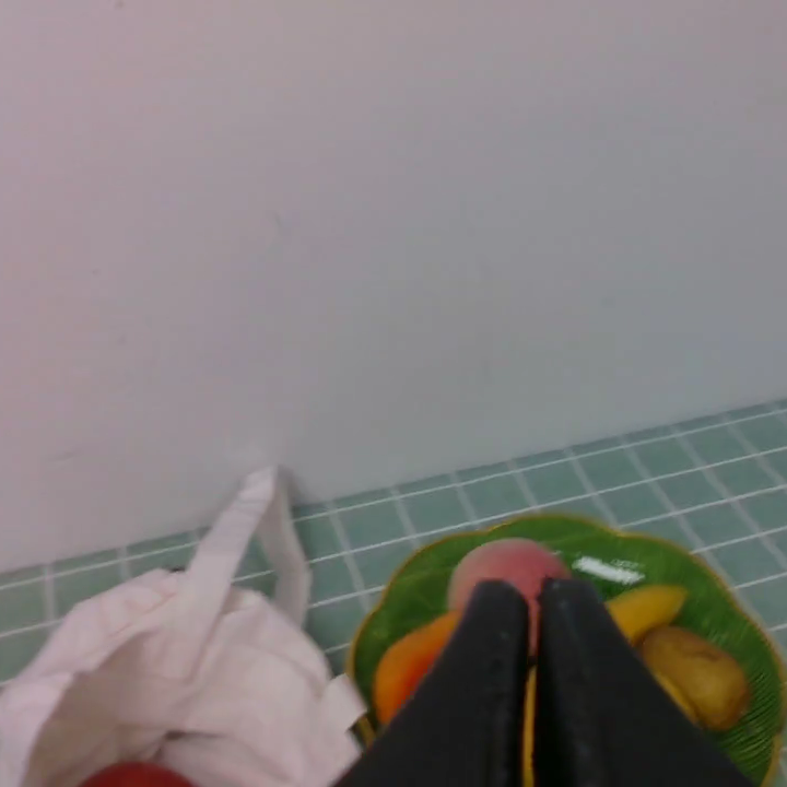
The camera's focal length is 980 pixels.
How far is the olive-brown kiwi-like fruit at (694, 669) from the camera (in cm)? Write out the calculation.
Physical size: about 6.7 cm
Endpoints: (659, 628), (738, 720)
Apparent size = sqrt((738 - 659)^2 + (720 - 628)^2) = 121 px
Depth = focal length * physical size / apparent size = 980 * 6.7 / 121 = 54.3 cm
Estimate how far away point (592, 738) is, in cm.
8.1
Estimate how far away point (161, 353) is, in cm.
59.6
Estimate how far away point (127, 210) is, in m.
0.532
